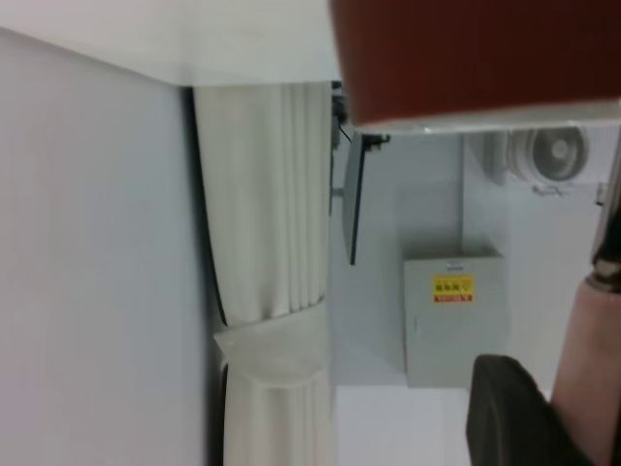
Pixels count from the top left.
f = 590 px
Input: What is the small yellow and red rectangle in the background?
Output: A warning label
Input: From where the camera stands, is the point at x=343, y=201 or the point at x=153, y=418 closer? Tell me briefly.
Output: It looks like the point at x=153, y=418 is nearer.
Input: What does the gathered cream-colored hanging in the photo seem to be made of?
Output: Fabric
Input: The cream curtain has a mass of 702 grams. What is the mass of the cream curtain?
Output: The cream curtain has a mass of 702 grams.
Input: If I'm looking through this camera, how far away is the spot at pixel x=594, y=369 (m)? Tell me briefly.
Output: It's about 0.115 m away.
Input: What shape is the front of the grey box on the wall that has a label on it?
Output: The front of the box is rectangular.
